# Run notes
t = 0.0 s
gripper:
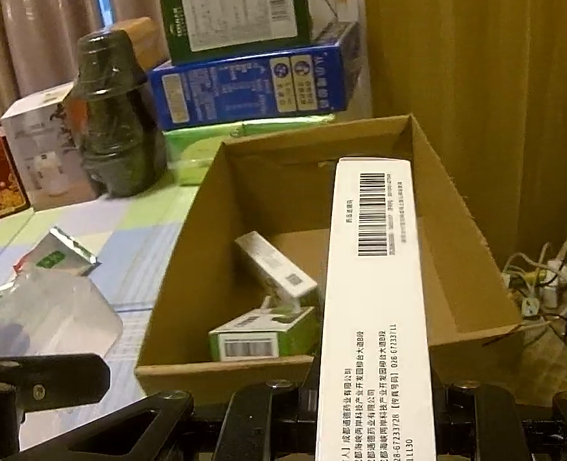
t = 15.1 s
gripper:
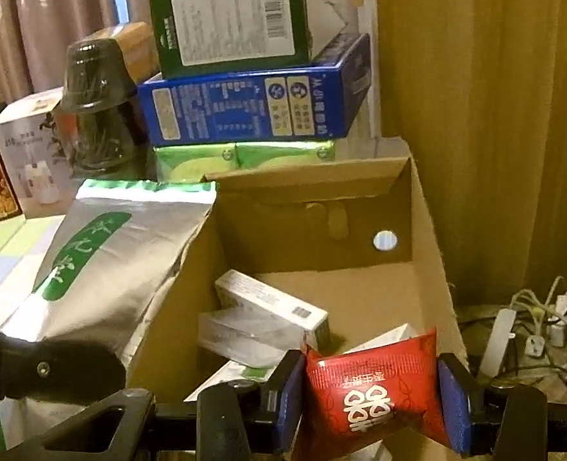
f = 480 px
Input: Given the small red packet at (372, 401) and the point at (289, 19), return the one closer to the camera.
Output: The small red packet at (372, 401).
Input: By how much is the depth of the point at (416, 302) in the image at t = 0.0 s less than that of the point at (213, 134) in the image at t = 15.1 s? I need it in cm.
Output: 52.4 cm.
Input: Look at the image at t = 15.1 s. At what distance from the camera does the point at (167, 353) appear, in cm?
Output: Approximately 36.2 cm.
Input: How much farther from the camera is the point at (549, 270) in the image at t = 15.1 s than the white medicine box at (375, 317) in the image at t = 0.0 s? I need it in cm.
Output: 81.9 cm.
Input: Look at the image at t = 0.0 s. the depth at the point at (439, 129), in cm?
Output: Approximately 85.6 cm.
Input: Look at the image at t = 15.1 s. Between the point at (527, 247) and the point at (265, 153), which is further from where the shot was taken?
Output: The point at (527, 247).
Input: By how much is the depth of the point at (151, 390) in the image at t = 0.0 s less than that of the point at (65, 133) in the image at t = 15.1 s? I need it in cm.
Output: 42.6 cm.
